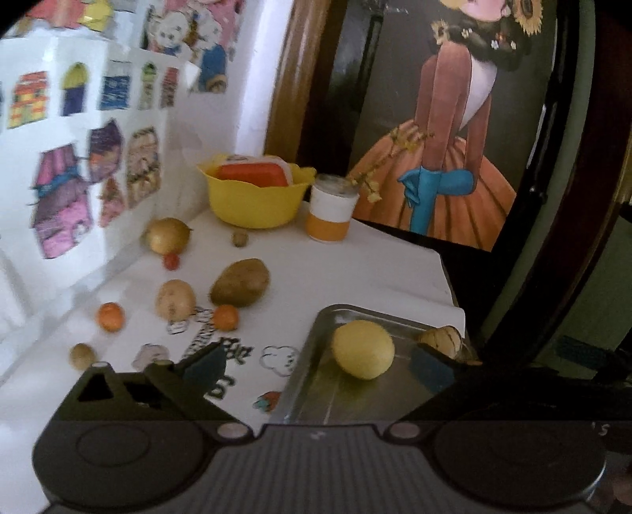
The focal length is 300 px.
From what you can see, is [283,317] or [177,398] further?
[283,317]

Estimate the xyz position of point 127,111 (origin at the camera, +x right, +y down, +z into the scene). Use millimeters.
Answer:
(-223, -189, 247)

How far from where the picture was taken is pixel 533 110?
2.162 ft

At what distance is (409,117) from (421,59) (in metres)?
0.189

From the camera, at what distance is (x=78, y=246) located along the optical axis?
23.8cm

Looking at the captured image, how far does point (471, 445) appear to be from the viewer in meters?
0.049

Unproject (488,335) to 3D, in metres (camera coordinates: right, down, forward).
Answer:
(0.713, 0.255, 1.074)

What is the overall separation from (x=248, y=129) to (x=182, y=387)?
622 millimetres

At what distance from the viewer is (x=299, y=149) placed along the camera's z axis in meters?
0.604

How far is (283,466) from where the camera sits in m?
0.048

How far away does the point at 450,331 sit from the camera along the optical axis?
0.298 m

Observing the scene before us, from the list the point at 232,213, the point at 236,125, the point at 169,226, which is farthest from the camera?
the point at 236,125

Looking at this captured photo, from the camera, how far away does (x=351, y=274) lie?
17.91 inches

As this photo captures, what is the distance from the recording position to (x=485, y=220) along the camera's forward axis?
0.882 metres

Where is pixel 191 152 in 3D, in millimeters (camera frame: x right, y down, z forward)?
(-218, -208, 435)

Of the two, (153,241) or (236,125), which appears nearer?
(153,241)

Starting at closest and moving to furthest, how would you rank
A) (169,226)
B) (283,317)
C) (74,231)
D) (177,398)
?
1. (177,398)
2. (74,231)
3. (283,317)
4. (169,226)

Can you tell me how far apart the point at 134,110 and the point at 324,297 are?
348 mm

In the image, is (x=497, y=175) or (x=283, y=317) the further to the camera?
(x=497, y=175)

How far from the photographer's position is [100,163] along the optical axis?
0.234m

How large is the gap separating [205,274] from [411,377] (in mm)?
291

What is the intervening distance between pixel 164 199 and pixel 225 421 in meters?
0.429

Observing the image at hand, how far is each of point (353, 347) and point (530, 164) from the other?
3.145 ft
